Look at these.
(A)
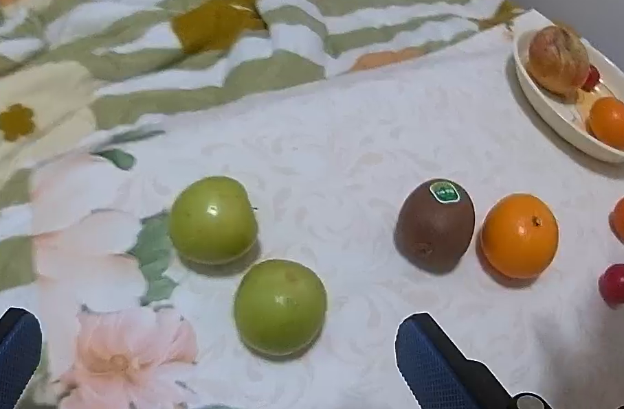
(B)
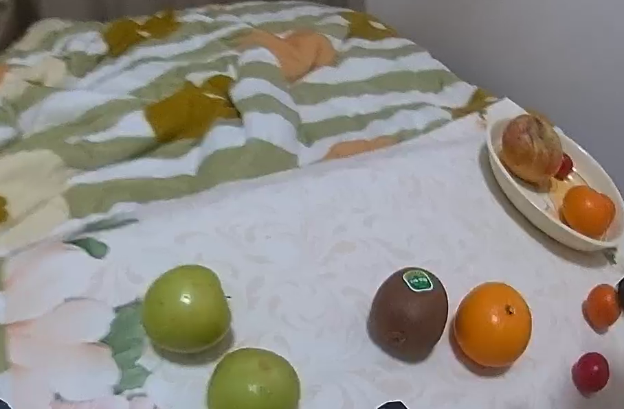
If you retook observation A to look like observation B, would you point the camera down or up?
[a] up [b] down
a

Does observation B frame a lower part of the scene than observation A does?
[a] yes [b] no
b

